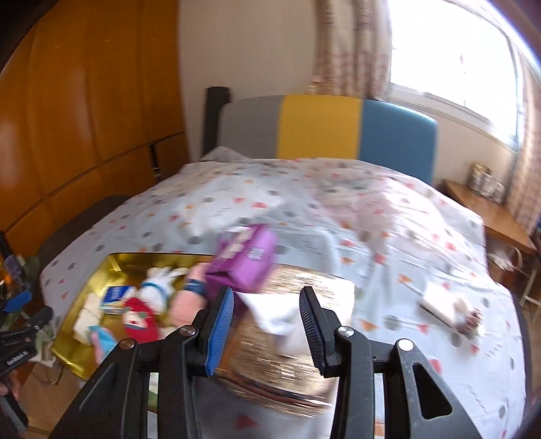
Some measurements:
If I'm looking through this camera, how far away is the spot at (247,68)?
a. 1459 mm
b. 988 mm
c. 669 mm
b

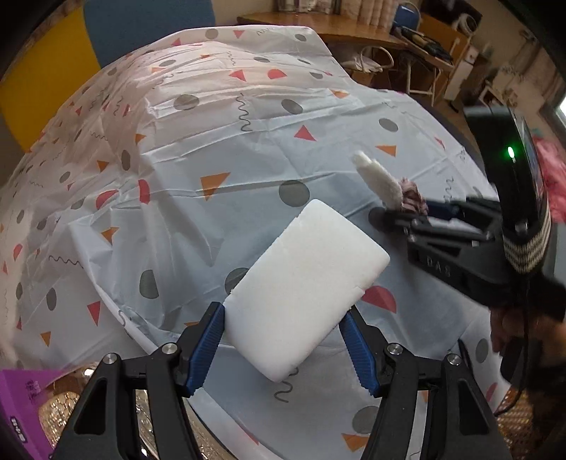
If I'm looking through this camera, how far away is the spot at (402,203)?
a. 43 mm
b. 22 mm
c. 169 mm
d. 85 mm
c

